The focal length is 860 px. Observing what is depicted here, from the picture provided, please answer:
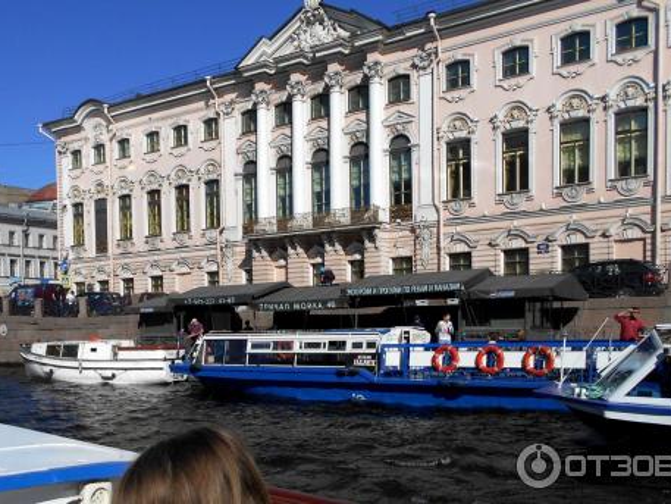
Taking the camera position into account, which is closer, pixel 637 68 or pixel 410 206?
pixel 637 68

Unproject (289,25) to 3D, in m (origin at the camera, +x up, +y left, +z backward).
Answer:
(9.85, 1.98, -37.39)

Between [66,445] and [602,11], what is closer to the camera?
[66,445]

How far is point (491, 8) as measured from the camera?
31.5 meters

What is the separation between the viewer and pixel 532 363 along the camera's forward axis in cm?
1842

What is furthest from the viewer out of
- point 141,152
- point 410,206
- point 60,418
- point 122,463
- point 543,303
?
point 141,152

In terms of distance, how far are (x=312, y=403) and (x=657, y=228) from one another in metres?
13.7

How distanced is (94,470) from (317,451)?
417 inches

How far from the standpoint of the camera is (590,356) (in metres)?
17.7

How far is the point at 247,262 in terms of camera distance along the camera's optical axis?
39.2m

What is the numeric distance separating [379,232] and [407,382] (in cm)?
1533

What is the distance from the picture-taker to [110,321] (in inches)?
1476

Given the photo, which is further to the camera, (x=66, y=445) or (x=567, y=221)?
(x=567, y=221)

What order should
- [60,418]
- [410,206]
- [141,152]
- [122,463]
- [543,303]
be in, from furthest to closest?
[141,152] > [410,206] > [543,303] > [60,418] > [122,463]

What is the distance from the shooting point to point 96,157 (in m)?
45.8

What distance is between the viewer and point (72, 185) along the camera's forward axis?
4721 centimetres

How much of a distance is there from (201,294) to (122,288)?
11098mm

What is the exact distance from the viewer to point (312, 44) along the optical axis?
36.7 metres

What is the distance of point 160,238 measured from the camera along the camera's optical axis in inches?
1680

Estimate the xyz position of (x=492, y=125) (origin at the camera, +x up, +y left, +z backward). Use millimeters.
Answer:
(4651, -5777, -31963)

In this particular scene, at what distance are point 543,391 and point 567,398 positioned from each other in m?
0.91

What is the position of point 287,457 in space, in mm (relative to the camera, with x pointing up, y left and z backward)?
(-3225, 761, -13464)

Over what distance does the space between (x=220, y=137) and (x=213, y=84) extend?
2.52m
